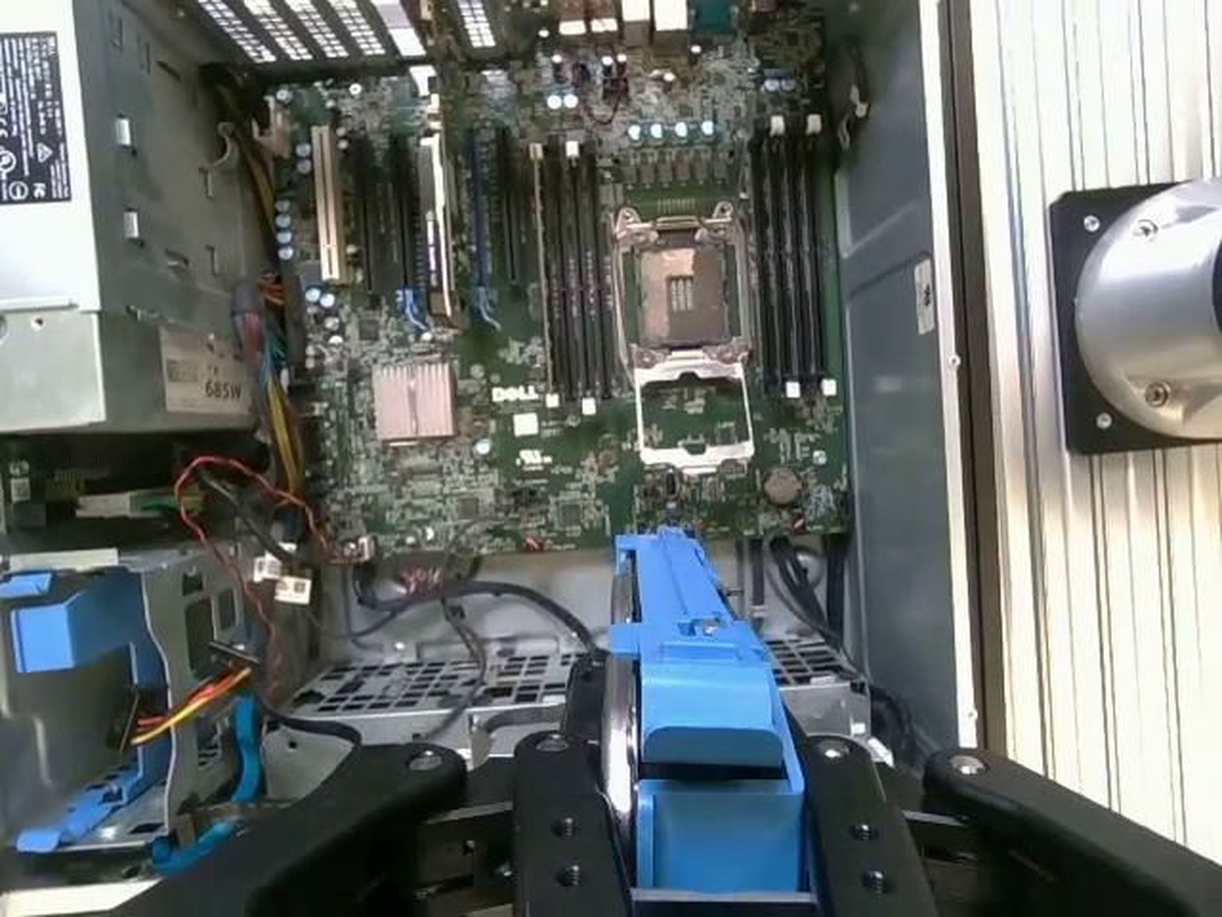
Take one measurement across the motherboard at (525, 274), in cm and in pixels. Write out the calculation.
Physical size ≈ 31.1 cm
Edge pixels: (301, 285), (835, 259)
Size in pixels = √((835 − 301)² + (285 − 259)²) = 535 px
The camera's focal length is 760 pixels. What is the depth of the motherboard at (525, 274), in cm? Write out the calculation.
Depth = focal length × physical size / size in pixels = 760 × 31.1 / 535 = 44.2 cm
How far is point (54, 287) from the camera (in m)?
0.293
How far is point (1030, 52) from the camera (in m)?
0.457
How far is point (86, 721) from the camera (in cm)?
36.2
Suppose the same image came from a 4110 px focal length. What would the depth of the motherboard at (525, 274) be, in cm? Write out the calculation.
Depth = focal length × physical size / size in pixels = 4110 × 31.1 / 535 = 238.9 cm
